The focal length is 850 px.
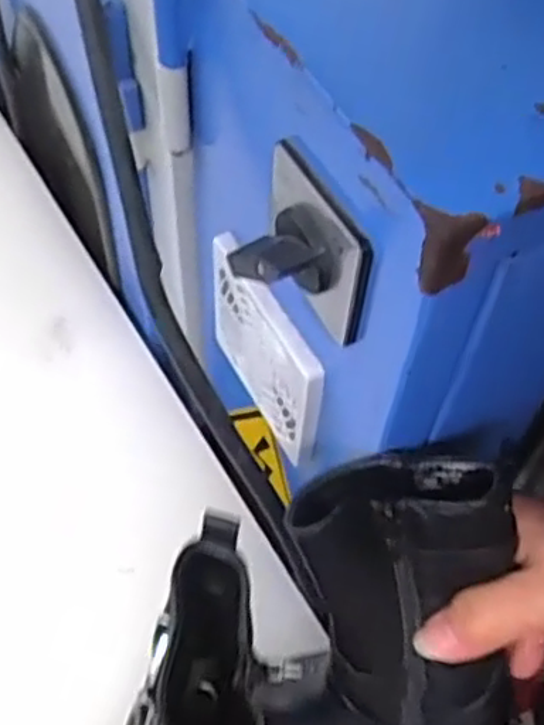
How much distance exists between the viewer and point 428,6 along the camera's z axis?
1.169ft

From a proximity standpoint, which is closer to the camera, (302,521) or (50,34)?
(302,521)

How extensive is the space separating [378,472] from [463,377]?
56 mm

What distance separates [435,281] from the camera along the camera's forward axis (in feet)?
0.877

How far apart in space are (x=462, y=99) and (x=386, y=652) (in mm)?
260

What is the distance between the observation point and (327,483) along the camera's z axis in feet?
1.206

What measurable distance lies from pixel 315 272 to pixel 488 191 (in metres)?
0.164

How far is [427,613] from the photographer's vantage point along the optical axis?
0.384 meters

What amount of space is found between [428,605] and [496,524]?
0.179 feet

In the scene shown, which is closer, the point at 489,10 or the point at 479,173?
the point at 489,10

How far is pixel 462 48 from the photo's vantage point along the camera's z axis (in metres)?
0.372

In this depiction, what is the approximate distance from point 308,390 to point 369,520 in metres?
0.068

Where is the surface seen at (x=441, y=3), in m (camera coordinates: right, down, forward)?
(0.072, -0.152, 0.352)

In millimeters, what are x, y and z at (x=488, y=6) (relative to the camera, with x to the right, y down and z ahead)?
(91, -150, 349)

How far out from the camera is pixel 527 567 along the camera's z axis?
1.213 ft

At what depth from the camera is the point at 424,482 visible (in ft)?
1.220

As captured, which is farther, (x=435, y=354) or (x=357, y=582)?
(x=357, y=582)

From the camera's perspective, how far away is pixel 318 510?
36.4 cm

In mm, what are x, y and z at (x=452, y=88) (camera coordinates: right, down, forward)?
(85, -130, 394)

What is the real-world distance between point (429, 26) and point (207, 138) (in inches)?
4.84

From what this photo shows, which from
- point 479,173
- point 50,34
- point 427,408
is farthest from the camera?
point 50,34

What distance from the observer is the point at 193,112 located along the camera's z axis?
1.344 feet

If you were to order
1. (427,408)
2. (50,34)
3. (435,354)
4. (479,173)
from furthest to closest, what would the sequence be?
(50,34)
(479,173)
(427,408)
(435,354)
